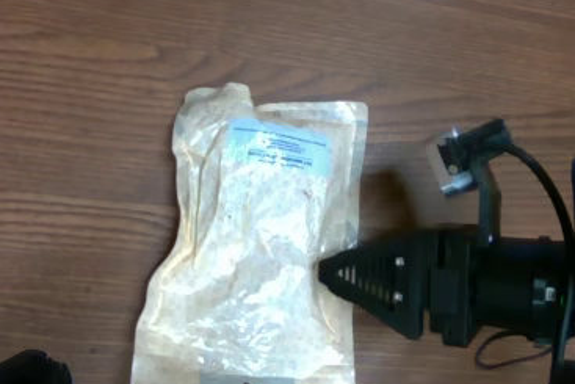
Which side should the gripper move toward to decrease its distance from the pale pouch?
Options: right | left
left

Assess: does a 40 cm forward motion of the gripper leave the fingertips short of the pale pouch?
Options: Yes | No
No

